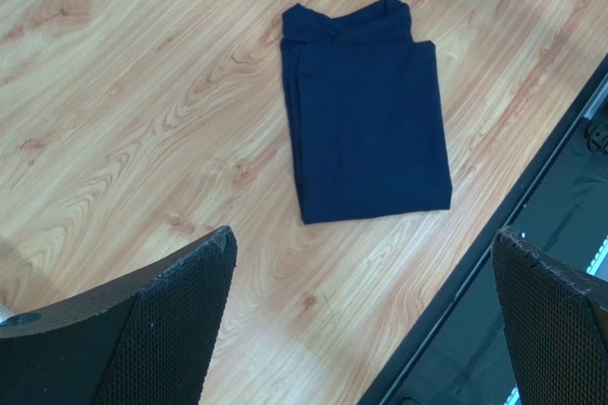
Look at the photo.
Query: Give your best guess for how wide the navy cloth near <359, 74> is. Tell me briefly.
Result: Maybe 19.2cm.
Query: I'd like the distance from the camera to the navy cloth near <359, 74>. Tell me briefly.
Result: 55.8cm, roughly.
